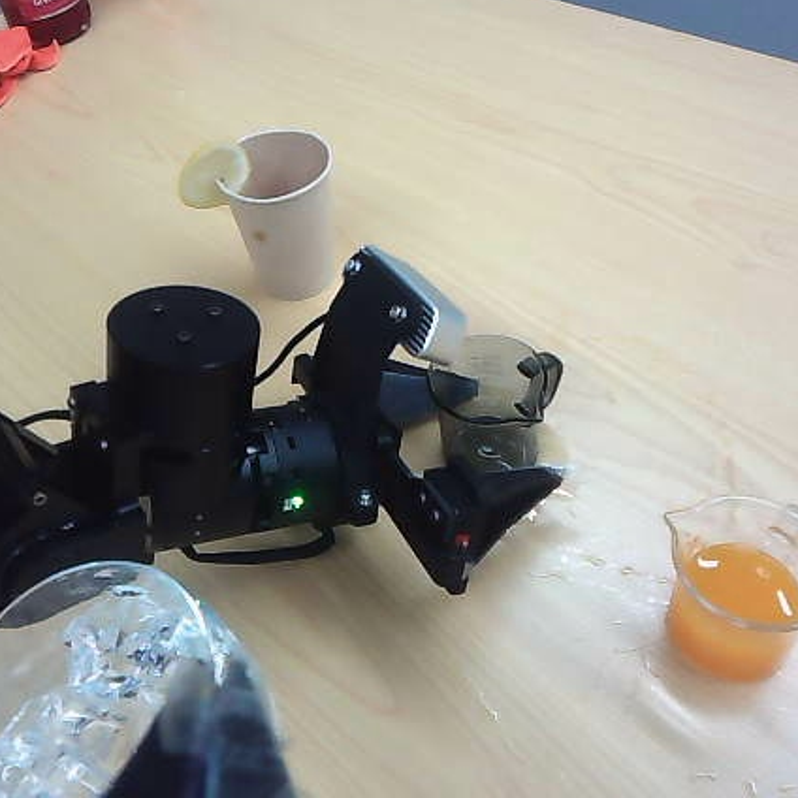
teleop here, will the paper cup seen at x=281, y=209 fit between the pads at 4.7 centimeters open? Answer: Nope.
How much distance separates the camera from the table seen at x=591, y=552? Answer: 41.7 centimeters.
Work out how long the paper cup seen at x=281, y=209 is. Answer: 10.8 centimeters.
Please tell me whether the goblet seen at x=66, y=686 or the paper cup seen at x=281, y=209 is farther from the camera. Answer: The paper cup.
